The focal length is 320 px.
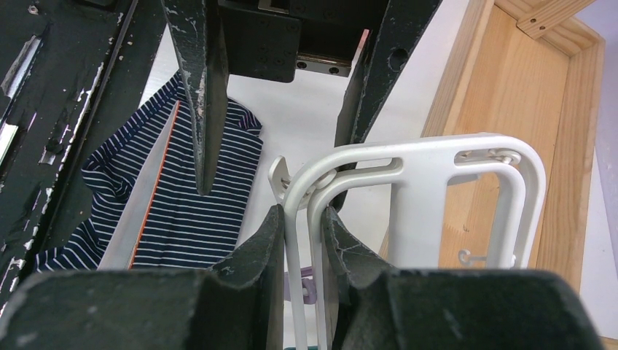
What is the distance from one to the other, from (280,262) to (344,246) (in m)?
0.02

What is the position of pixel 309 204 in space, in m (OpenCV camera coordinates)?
(0.001, 0.013, 0.142)

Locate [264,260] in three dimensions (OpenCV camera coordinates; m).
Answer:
(-0.011, 0.022, 0.083)

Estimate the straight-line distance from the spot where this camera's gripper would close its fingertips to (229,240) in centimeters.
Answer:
19.3

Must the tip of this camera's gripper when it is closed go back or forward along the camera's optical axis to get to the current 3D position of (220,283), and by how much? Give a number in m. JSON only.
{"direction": "back", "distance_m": 0.108}

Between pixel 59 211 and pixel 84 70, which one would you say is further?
pixel 84 70

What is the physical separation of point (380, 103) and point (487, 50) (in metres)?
0.50

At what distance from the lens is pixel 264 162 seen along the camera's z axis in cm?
36.5

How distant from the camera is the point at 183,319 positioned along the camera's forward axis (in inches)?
1.24

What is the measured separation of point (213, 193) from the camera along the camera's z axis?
1.062 feet

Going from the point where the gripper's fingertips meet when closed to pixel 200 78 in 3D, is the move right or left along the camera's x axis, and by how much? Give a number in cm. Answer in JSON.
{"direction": "left", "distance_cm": 4.4}

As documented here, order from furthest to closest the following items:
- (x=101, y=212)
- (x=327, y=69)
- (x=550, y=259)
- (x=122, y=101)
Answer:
(x=550, y=259)
(x=122, y=101)
(x=101, y=212)
(x=327, y=69)

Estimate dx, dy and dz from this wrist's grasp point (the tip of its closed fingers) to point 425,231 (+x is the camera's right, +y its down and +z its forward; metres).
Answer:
(0.060, 0.011, 0.006)

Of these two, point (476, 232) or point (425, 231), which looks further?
point (476, 232)

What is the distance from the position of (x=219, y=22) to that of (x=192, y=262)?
0.24m

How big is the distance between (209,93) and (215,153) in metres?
0.03

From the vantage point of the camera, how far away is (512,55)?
1.753 ft

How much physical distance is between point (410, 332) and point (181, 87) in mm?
368

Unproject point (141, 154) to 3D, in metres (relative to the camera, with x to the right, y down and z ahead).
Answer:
(-0.173, -0.022, 0.328)

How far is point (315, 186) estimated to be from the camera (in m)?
0.14

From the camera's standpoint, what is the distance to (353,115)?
0.477 feet

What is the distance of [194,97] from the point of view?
0.14m

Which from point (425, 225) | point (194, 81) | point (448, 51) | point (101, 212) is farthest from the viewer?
point (448, 51)

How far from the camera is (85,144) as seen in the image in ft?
1.08

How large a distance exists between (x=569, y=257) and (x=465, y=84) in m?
0.26

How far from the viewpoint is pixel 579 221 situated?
0.41 metres

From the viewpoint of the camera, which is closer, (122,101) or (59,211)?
(59,211)
